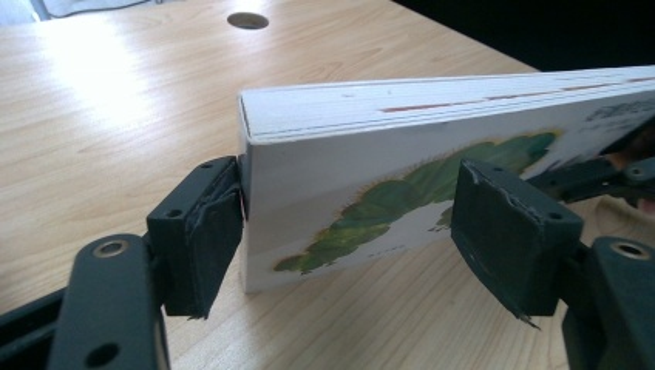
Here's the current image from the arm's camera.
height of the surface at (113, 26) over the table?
0.0 cm.

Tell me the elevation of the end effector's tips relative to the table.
8.7 cm.

